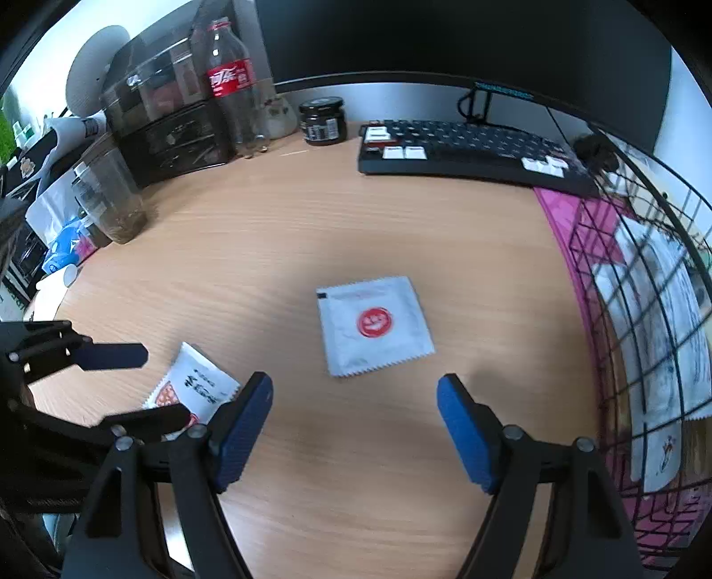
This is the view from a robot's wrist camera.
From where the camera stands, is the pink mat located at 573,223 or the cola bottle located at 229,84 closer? pink mat
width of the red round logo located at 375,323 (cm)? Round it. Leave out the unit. 2
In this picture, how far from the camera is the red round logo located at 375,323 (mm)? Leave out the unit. 173
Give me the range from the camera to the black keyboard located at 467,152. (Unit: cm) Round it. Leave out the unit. 26
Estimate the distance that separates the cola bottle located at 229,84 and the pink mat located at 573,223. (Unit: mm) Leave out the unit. 441
